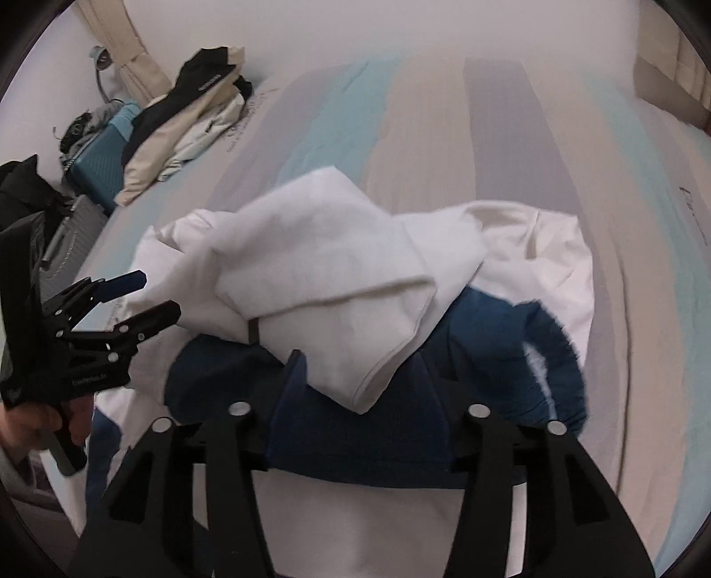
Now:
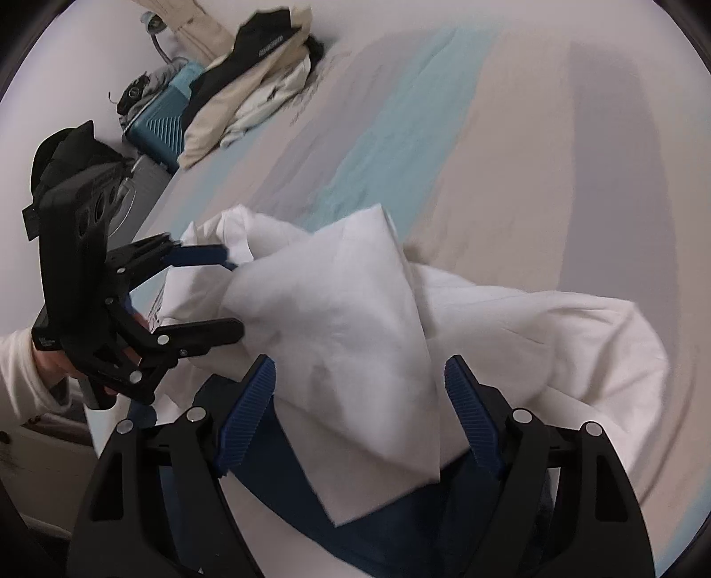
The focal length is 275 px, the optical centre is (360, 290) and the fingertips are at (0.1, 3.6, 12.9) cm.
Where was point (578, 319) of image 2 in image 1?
[498, 224]
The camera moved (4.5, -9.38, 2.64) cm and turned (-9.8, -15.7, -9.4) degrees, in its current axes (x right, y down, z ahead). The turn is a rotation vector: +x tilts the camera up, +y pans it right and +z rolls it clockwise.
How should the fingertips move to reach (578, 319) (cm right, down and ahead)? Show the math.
In image 1: (498, 224)
Lens distortion: too large to triangulate
Depth by eye ≈ 14.6 cm
Right of the camera ≈ 15.2 cm
Down from the camera ≈ 2.0 cm
Offset = (right, down, depth) − fingertips = (15.2, 2.0, 14.6) − (0.1, 3.6, 12.9) = (15.1, -1.6, 1.7) cm
Between the fingers? no
